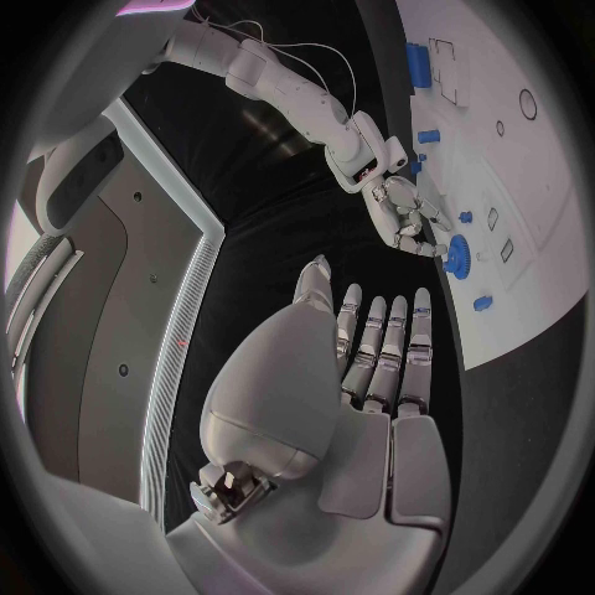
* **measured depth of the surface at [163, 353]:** 37 inches.
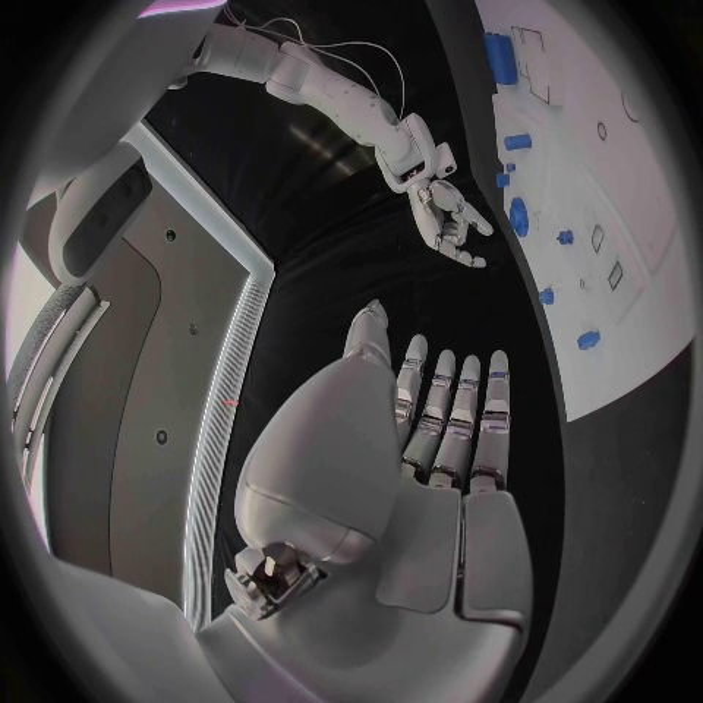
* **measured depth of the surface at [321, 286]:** 44 inches.
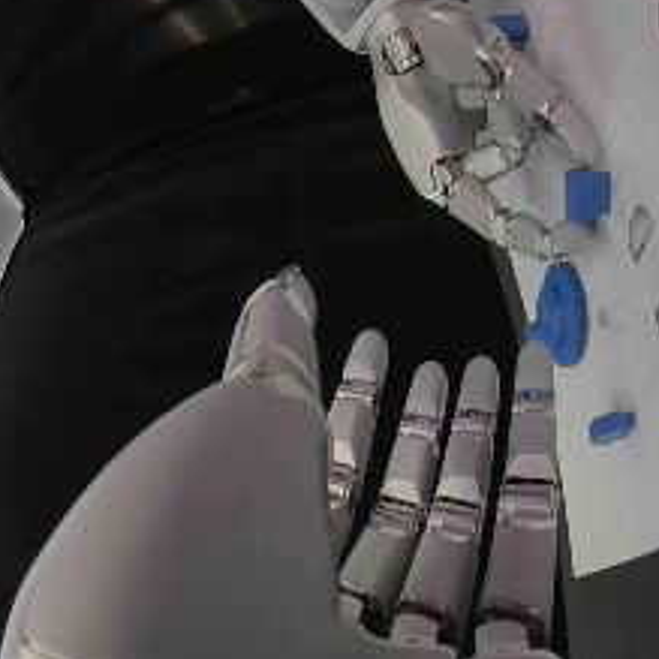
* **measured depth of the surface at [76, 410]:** 31 inches.
